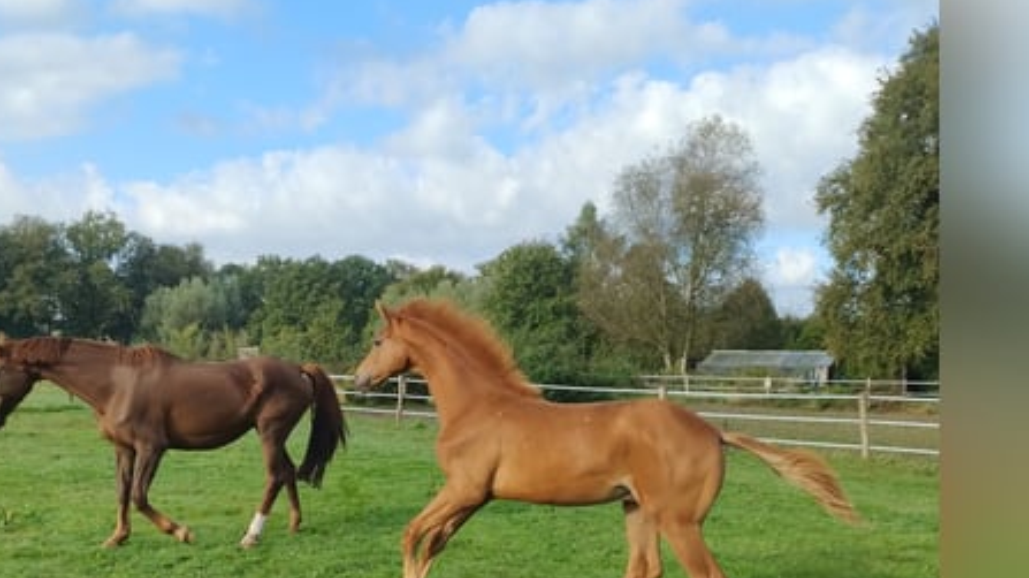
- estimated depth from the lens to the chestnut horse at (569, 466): 13.5 feet.
